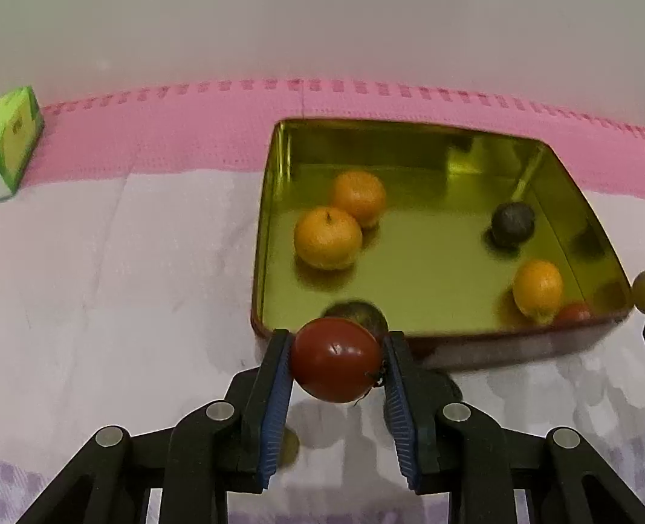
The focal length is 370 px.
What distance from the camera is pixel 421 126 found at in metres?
0.273

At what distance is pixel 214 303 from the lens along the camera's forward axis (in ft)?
0.737

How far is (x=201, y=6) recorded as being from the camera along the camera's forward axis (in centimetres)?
31.0

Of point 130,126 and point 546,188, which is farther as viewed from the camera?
point 130,126

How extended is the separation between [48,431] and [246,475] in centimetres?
18.6

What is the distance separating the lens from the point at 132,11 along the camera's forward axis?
0.301 m

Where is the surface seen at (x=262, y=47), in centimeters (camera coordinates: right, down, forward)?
(-6.8, -23.4, 35.6)

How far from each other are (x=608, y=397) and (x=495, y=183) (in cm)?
20.9

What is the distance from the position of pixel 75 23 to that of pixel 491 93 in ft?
1.704

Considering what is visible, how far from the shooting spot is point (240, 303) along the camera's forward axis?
8.88 inches

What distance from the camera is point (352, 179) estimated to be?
0.250 meters

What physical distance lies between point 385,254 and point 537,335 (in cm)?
11.7

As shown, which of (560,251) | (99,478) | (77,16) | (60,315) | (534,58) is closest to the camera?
(99,478)

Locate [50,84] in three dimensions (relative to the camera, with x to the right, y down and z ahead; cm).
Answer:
(-35.7, -22.3, 34.6)

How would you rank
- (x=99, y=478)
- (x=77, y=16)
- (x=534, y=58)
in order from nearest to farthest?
(x=99, y=478), (x=77, y=16), (x=534, y=58)

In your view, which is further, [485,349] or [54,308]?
[54,308]

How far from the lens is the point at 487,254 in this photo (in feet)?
0.851

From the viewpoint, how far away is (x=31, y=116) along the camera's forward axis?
0.999 feet

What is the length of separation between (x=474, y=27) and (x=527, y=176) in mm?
190

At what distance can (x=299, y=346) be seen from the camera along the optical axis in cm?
10.9

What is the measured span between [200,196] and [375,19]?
263 millimetres

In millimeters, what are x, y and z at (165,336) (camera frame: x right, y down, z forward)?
(-95, 46, 209)

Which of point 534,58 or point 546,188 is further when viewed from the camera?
point 534,58
